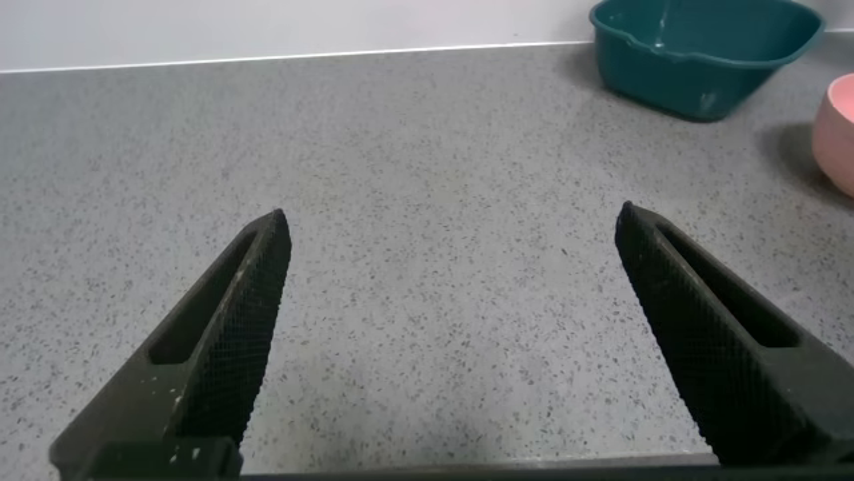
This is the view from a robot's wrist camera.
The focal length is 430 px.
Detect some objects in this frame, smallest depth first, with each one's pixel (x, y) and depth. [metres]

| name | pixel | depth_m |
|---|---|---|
| pink cup | [833, 130] | 0.354 |
| teal plastic container | [699, 60] | 0.408 |

